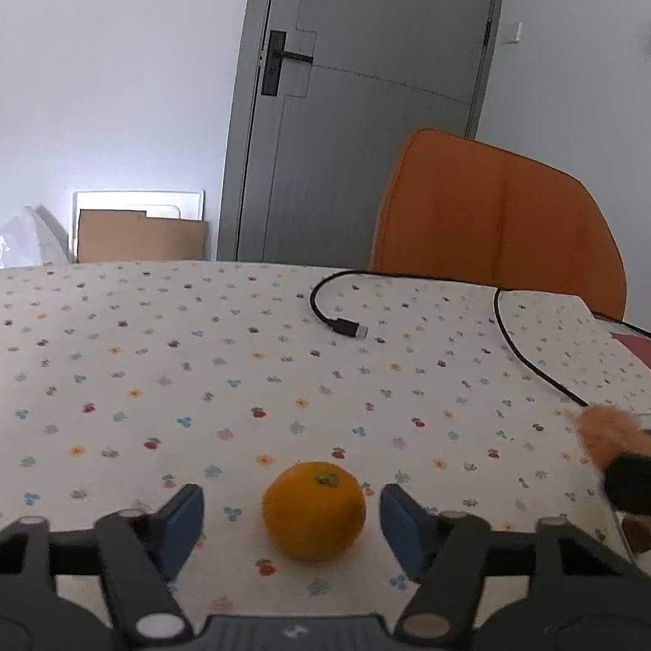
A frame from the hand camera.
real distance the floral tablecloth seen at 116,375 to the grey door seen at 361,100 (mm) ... 1476
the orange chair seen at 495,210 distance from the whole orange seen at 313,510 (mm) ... 633
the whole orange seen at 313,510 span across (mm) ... 39
